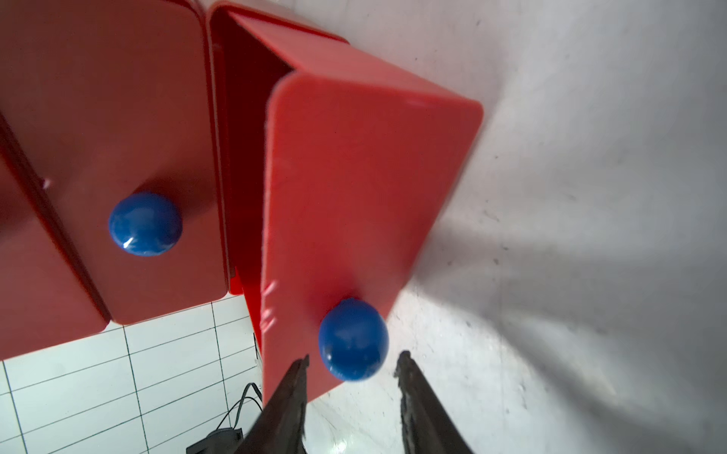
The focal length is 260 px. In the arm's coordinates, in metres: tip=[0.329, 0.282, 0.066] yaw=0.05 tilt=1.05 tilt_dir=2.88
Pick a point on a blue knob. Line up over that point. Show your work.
Blue knob: pixel (145, 221)
Spot straight below the gripper: (361, 369)
Gap right in the image ≈ -0.086 m
Gap up in the image ≈ 0.046 m
Image right, in the arm's axes = (cos(yaw), sin(yaw)) = (cos(0.05), sin(0.05)) = (0.999, 0.050)
Image up, in the arm's axes = (-sin(yaw), cos(yaw)) = (-0.050, 0.999)
Move = gap right × image right + gap up × image up = -0.086 × (0.999, 0.050) + 0.046 × (-0.050, 0.999) = (-0.088, 0.042) m
Goal = tip + move = (0.329, 0.282) + (-0.088, 0.042) = (0.241, 0.324) m
Length of the move = √((-0.088)² + 0.042²) = 0.098 m
Lined up to begin with (within 0.02 m)? 0.098 ≥ 0.02, so no
